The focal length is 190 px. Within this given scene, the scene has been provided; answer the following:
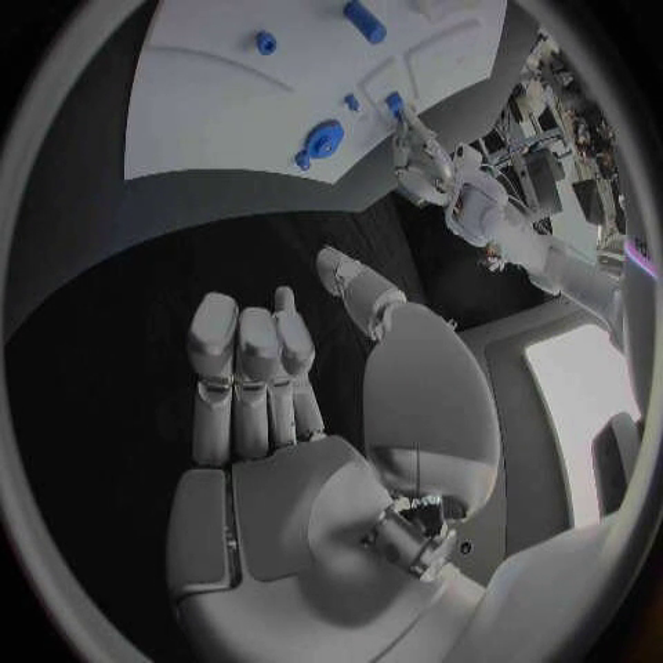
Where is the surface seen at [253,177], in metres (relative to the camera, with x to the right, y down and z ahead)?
(-0.110, -0.185, 0.232)

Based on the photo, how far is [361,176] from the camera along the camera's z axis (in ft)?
1.414

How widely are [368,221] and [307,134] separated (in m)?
1.655

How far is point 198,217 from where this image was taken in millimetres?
228

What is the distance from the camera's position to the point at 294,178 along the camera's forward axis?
299 millimetres

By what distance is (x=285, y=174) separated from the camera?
27.2 centimetres

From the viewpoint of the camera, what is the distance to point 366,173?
427 millimetres

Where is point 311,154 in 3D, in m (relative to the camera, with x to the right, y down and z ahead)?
(-0.022, -0.211, 0.229)

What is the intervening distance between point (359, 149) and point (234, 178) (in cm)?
24.3

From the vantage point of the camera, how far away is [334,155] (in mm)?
282

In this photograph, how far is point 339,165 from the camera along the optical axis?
32.2cm

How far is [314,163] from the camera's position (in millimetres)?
279

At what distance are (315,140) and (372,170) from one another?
284 mm

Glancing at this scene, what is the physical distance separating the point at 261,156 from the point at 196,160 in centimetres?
8.9

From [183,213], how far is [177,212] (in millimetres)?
11

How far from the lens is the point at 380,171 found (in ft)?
1.489

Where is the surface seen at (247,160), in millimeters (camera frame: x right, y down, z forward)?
(-103, -179, 194)
